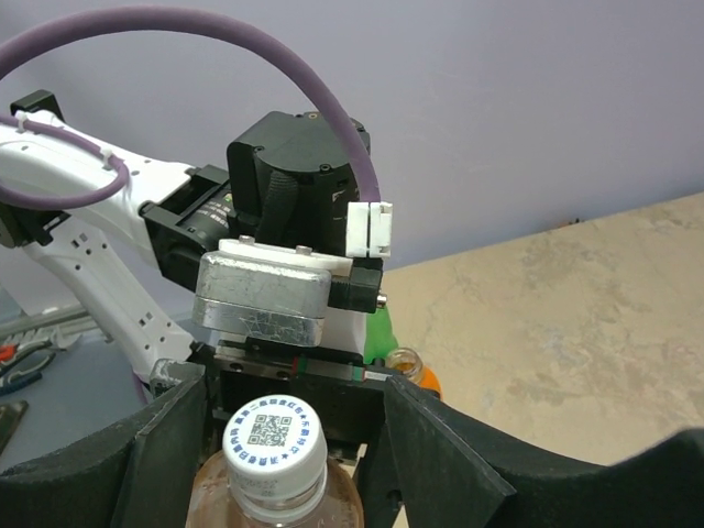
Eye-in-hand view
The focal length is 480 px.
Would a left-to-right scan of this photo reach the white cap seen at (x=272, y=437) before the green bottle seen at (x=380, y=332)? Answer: Yes.
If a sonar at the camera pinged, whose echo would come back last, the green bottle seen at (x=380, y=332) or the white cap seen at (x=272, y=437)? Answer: The green bottle.
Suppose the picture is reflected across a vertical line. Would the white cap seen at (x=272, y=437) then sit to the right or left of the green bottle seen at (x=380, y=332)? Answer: Right.
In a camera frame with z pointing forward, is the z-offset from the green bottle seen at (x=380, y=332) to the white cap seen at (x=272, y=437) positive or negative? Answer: Negative.
